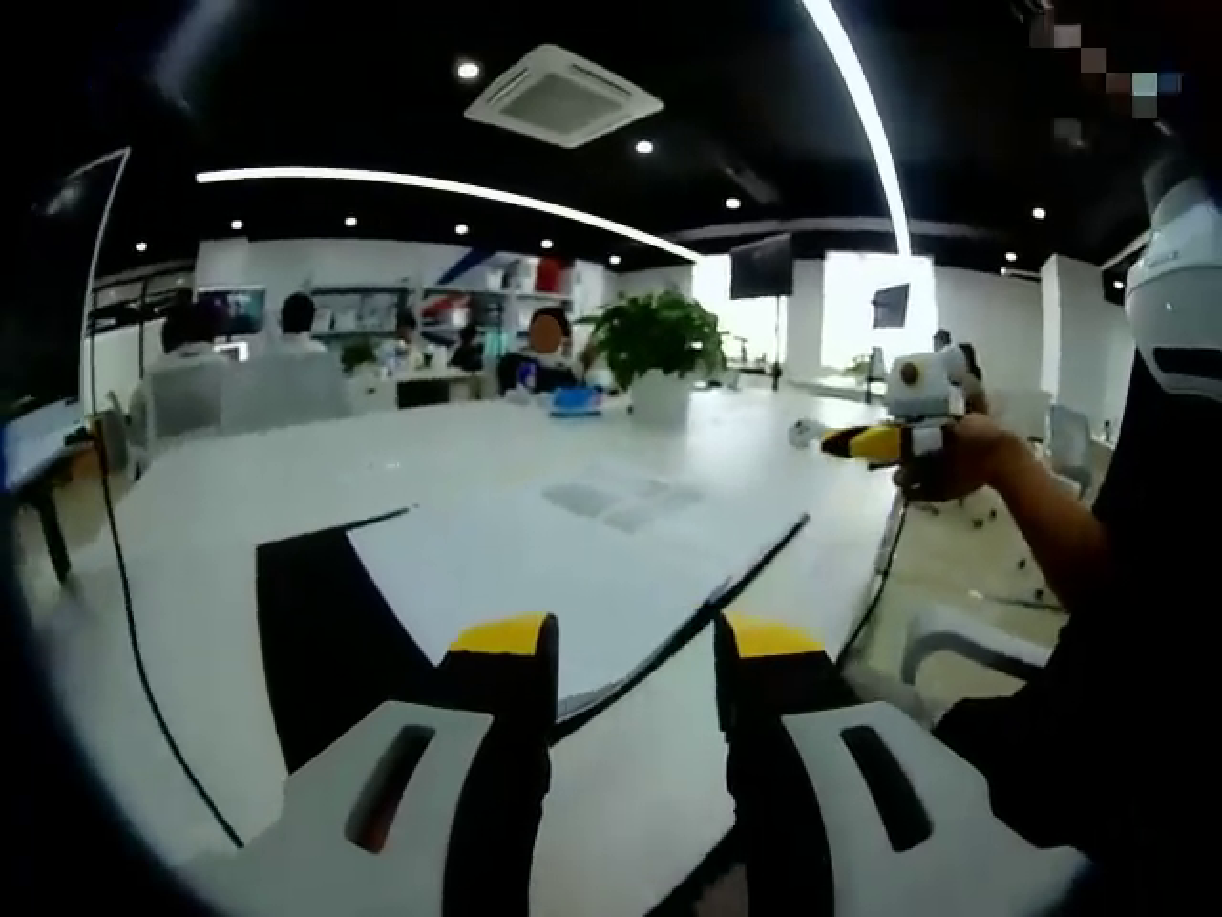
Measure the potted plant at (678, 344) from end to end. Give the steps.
True span ≈ 25.4 cm
Opposite edges: (616, 379), (717, 324)
Span in the image = √((717 − 616)² + (379 − 324)²) = 115 px
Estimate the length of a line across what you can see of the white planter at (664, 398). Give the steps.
True span ≈ 13.4 cm
Opposite edges: (631, 393), (688, 403)
Span in the image = √((688 − 631)² + (403 − 393)²) = 58 px
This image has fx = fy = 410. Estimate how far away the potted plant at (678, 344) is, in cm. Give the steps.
Depth = focal length × true span / span in the image = 410 × 25.4 / 115 = 90.6 cm
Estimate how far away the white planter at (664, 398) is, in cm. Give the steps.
Depth = focal length × true span / span in the image = 410 × 13.4 / 58 = 94.7 cm
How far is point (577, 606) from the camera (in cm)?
25.5
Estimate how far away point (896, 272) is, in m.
4.175
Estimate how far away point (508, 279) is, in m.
5.439
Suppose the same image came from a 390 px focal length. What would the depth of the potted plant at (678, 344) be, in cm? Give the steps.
Depth = focal length × true span / span in the image = 390 × 25.4 / 115 = 86.1 cm
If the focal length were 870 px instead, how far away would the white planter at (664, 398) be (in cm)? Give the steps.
Depth = focal length × true span / span in the image = 870 × 13.4 / 58 = 201.0 cm
